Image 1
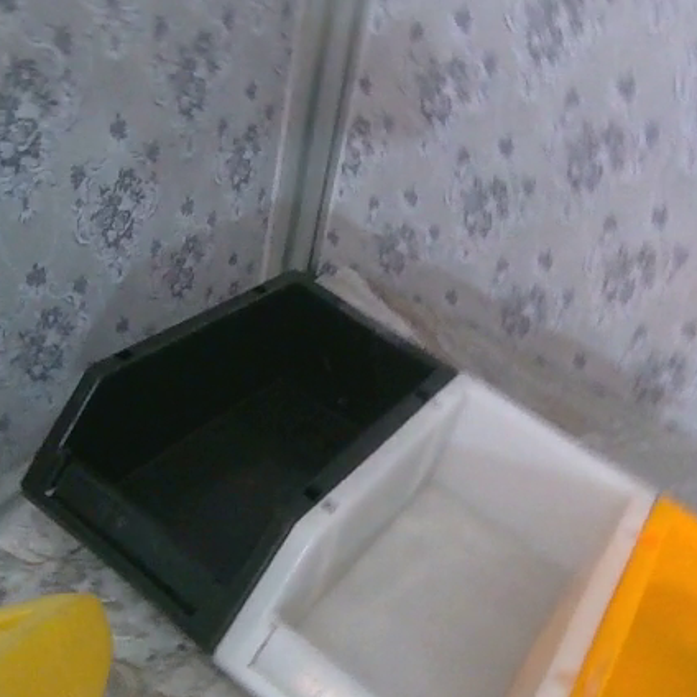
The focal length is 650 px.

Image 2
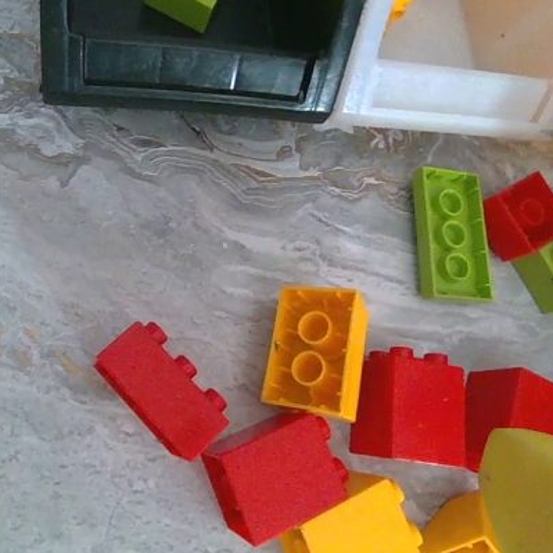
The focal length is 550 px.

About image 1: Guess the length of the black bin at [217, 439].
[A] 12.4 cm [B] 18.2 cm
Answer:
[B]
